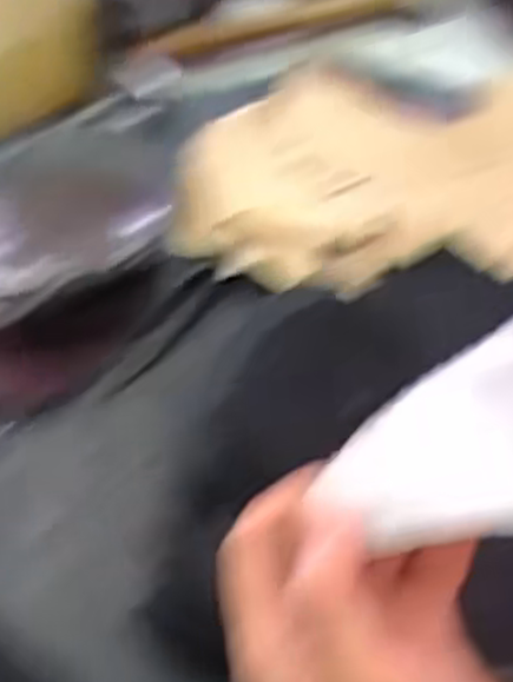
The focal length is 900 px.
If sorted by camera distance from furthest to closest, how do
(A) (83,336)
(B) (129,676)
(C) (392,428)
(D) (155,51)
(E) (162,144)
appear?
(D) (155,51) → (E) (162,144) → (A) (83,336) → (B) (129,676) → (C) (392,428)

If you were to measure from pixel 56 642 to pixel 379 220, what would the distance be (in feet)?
0.966

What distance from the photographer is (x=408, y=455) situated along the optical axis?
250 millimetres

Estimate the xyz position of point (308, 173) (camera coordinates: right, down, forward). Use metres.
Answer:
(0.031, -0.100, 0.559)

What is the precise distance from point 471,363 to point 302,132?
0.336m

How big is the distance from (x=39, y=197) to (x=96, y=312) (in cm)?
8.9

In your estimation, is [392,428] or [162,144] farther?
[162,144]

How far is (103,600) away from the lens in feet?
1.310

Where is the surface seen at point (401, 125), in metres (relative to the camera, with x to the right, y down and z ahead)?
(0.091, -0.135, 0.587)

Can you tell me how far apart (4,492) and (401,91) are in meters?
0.377

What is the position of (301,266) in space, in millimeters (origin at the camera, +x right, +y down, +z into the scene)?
(25, -41, 517)

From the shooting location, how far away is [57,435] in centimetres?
46.5

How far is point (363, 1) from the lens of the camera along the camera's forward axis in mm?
696

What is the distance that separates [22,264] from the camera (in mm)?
513

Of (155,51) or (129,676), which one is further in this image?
(155,51)

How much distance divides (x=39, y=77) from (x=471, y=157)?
30.4cm

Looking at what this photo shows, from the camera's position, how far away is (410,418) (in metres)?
0.258

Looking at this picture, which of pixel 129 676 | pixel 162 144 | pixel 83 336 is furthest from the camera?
pixel 162 144

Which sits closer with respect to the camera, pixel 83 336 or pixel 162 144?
pixel 83 336

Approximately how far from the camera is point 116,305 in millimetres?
498

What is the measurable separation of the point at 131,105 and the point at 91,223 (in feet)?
0.332

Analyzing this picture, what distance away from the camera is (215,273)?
1.701 ft

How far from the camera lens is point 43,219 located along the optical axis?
527mm
